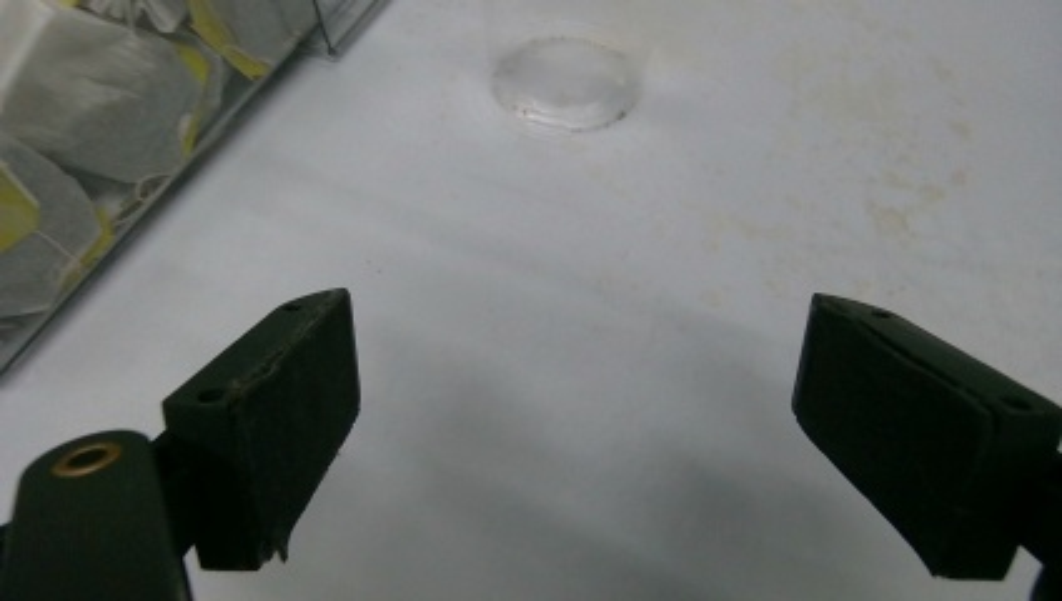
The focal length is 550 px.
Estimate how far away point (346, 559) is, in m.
0.109
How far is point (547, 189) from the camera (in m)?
0.158
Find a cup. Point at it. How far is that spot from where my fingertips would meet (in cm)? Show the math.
Where the fingertips would meet: at (573, 331), depth ≈ 11.2 cm
Cup: at (564, 43), depth ≈ 18.6 cm
Ahead = object depth − fingertip depth = 18.6 − 11.2 = 7.4 cm
Right of the fingertips ≈ 0.3 cm
Down from the fingertips ≈ -9.4 cm
Straight-line distance = √(ahead² + right² + down²) = √(7.4² + 0.3² + (-9.4)²) = 12.0 cm
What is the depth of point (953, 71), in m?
0.187
